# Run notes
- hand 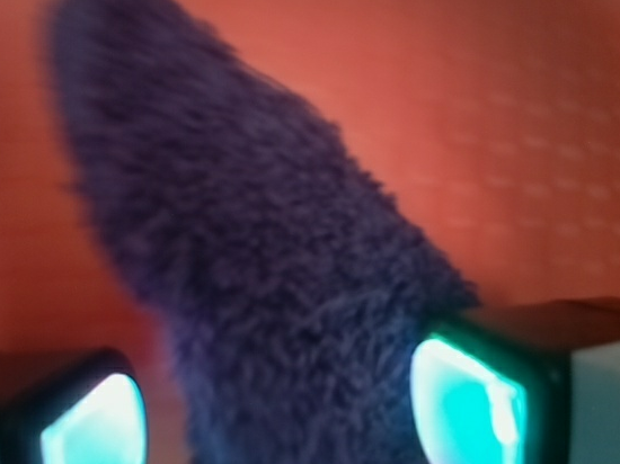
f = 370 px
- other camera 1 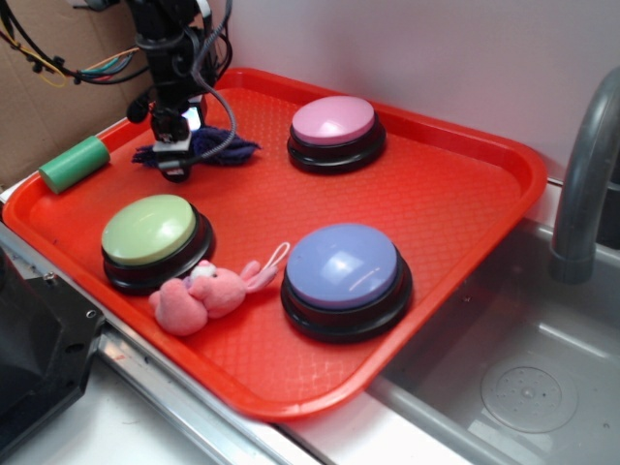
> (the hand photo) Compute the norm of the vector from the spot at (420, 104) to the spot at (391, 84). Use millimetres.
7
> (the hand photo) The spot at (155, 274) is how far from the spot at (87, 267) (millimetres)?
13
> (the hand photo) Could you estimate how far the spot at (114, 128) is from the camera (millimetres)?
64
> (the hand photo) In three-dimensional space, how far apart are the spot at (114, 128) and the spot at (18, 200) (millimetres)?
22
